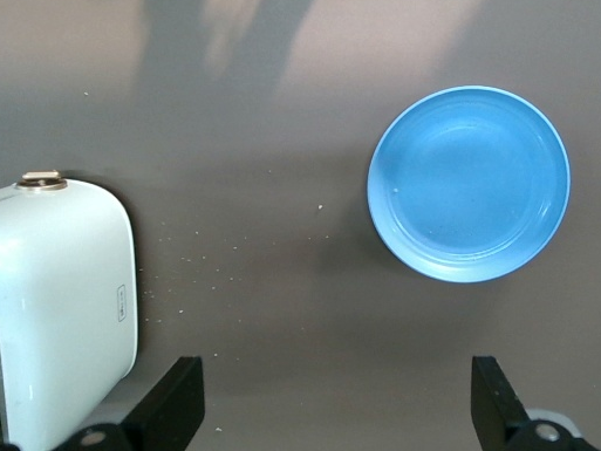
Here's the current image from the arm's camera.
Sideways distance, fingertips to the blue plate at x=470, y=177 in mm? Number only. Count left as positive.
-114
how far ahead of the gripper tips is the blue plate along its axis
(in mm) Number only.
306
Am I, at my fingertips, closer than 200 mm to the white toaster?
No.
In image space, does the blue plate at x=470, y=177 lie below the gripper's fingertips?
No.
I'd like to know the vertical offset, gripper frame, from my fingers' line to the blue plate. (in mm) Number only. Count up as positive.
+52
